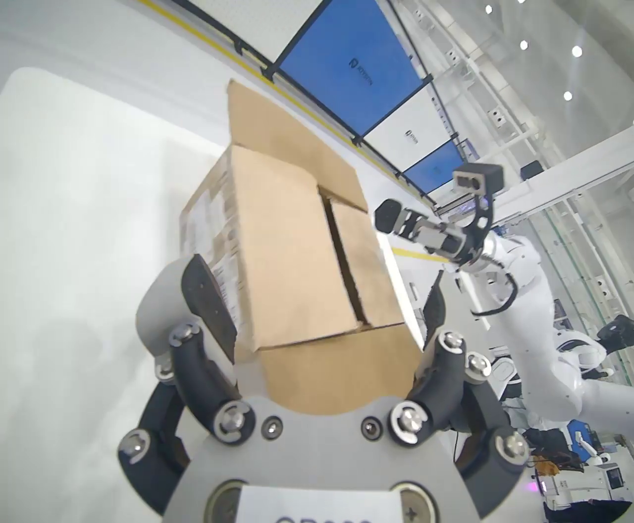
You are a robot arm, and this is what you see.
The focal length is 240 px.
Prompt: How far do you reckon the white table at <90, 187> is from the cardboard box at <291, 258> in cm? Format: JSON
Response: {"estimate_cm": 28.0}

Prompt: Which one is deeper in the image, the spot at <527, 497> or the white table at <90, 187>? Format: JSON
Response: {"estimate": "spot at <527, 497>"}

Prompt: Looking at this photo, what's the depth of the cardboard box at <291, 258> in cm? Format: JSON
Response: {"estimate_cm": 26.5}

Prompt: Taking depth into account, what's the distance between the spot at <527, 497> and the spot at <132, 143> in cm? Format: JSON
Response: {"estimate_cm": 500.7}

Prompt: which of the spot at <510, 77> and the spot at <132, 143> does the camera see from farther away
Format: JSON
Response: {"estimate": "spot at <510, 77>"}

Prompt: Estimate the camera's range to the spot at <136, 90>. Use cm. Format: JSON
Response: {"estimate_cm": 107.3}

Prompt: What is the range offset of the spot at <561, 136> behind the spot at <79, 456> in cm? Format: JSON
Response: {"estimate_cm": 426.9}

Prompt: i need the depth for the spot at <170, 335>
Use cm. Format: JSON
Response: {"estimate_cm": 7.6}

